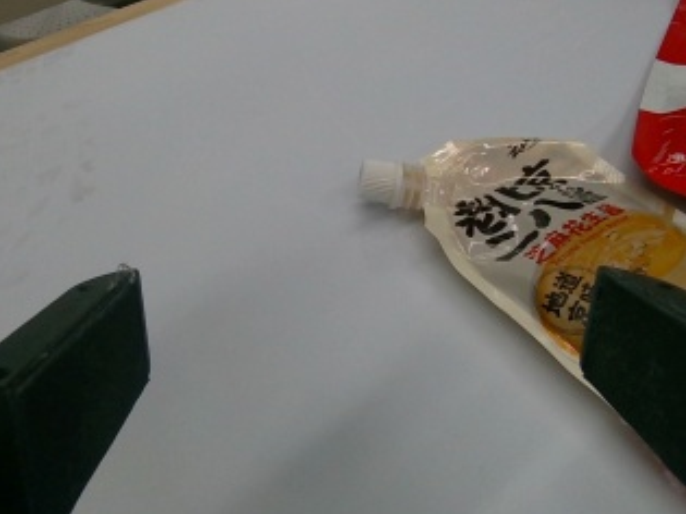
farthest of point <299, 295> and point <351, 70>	Point <351, 70>
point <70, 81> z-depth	312 mm
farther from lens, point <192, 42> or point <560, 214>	Point <192, 42>
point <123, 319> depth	81 mm
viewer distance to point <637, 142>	204 mm
